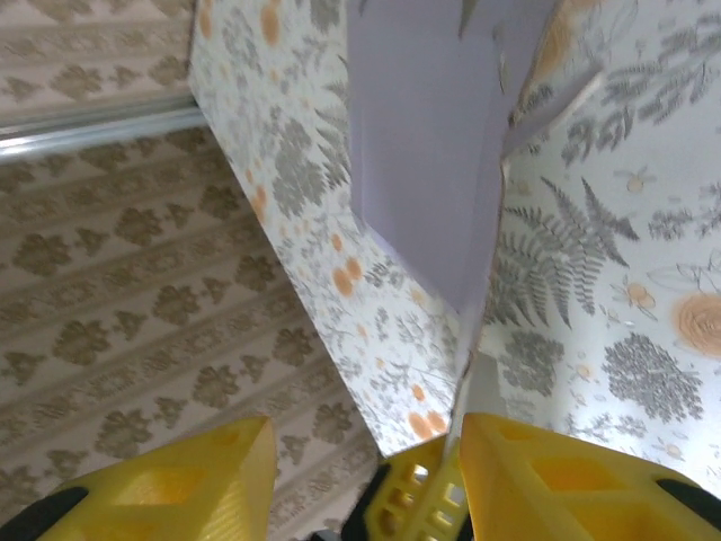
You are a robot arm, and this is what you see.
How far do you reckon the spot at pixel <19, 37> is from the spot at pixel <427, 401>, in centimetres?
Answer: about 66.3 cm
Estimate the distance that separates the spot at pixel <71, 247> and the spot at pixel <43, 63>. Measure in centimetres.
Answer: about 25.1 cm
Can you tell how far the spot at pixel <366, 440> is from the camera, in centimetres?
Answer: about 73.7 cm
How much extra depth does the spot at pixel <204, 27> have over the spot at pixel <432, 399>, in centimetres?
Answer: about 10.6 cm
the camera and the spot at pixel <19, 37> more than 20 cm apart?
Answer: yes
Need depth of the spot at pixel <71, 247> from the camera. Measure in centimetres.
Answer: about 64.7 cm
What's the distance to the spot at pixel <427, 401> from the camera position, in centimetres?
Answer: about 50.8 cm
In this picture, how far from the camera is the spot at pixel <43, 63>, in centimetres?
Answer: about 58.3 cm
